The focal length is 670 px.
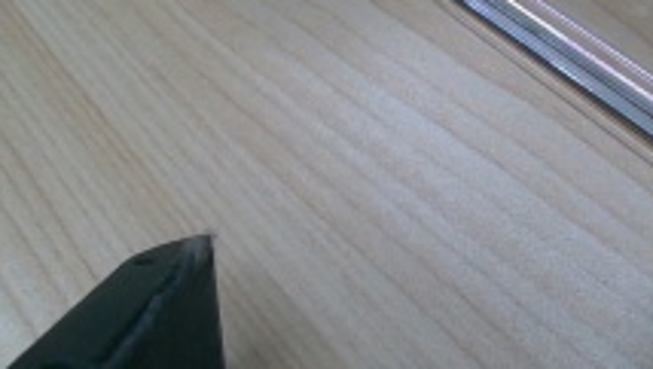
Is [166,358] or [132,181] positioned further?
[132,181]

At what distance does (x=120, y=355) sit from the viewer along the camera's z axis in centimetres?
6.3

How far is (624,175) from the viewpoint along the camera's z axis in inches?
4.48

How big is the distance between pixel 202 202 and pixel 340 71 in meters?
0.038

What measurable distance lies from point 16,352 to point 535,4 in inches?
4.57

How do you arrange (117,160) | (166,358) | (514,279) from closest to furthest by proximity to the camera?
1. (166,358)
2. (514,279)
3. (117,160)

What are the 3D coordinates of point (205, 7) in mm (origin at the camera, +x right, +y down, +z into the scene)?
(-25, -37, 147)

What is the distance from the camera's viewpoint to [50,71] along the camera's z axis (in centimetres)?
14.1

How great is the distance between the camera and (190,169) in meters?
0.125

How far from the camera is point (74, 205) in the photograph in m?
0.123

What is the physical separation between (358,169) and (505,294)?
0.114ft

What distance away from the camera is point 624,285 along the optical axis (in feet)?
0.337

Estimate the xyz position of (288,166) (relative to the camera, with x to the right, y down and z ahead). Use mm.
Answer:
(-6, -3, 123)

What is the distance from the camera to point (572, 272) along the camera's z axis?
0.105 m

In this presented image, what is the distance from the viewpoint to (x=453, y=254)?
10.9cm

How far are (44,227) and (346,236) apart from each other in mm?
52

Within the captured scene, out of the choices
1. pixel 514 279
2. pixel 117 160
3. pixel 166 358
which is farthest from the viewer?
pixel 117 160

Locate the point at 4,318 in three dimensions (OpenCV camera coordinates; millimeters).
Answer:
(-51, 22, 112)

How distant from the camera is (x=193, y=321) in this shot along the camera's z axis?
0.267 feet

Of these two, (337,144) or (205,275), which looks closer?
(205,275)

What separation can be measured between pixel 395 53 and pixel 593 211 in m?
0.051
